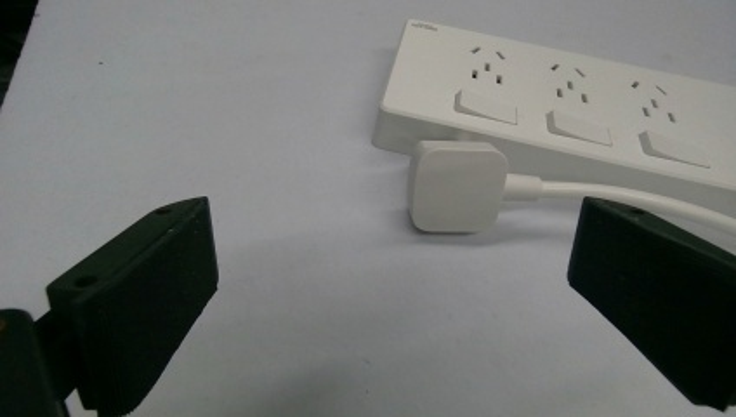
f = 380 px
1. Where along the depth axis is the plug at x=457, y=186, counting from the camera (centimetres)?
It's 15 centimetres away.
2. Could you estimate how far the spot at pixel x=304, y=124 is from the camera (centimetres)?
Estimated at 20 centimetres.
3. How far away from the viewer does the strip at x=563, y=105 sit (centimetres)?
Estimated at 19 centimetres.
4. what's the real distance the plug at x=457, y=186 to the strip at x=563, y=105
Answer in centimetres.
Approximately 8 centimetres.
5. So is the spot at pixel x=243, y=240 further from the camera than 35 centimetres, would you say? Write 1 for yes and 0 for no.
0
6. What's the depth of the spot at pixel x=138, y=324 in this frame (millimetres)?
Around 64 millimetres.
